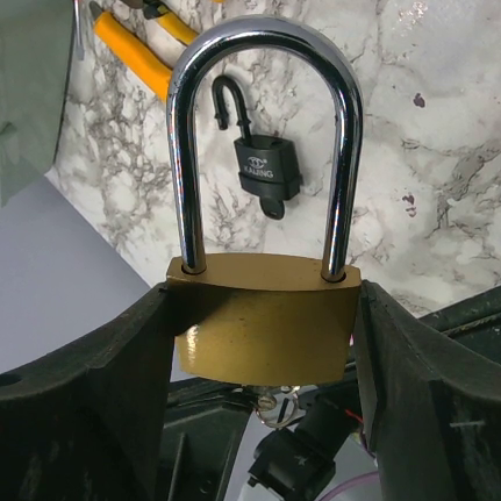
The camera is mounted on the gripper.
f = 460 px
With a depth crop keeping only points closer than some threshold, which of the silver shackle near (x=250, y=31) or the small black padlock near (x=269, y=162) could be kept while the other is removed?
The silver shackle

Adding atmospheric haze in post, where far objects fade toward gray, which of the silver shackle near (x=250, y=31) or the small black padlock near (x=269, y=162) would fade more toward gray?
The small black padlock

